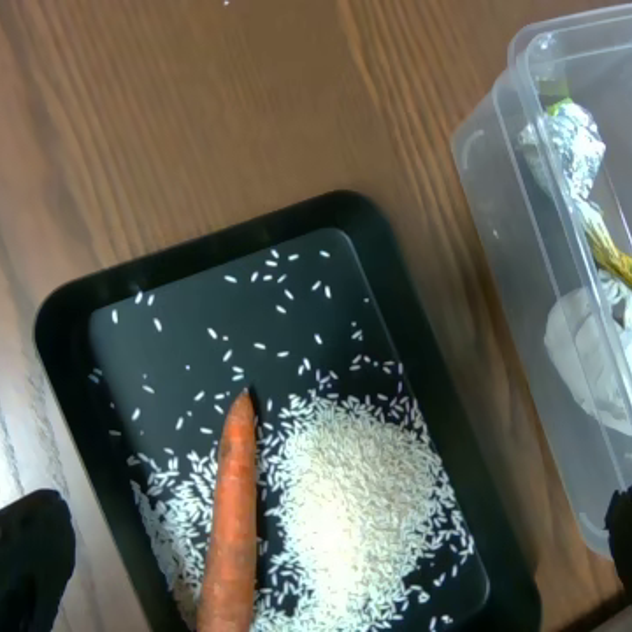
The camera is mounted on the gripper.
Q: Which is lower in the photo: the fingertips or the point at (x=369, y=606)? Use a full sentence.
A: The point at (x=369, y=606) is lower in the photo.
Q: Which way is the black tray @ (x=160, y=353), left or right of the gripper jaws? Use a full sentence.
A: Relative to my fingers, the black tray @ (x=160, y=353) is on my left.
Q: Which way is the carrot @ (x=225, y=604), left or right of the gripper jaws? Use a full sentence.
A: Relative to my fingers, the carrot @ (x=225, y=604) is on my left.
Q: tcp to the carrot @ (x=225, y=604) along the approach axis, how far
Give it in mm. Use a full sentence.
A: In the gripper's forward direction, the gap from the tips to the carrot @ (x=225, y=604) measures 119mm.
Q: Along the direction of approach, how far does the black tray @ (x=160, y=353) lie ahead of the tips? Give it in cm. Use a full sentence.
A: The forward distance from the fingertips along the gripper's axis to the black tray @ (x=160, y=353) is 19.7cm.
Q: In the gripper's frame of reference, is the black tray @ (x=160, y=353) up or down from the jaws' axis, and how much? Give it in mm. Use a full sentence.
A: The up/down move of the end effector in its own frame that lines it up with the black tray @ (x=160, y=353) is 81mm down.
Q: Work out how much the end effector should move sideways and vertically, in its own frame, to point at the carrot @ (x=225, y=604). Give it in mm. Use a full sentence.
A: Aligning the claw with the carrot @ (x=225, y=604) in the tool frame takes 55mm left and 180mm down.
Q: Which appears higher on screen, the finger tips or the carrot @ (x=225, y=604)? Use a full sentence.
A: In the camera image, the finger tips appear higher than the carrot @ (x=225, y=604).
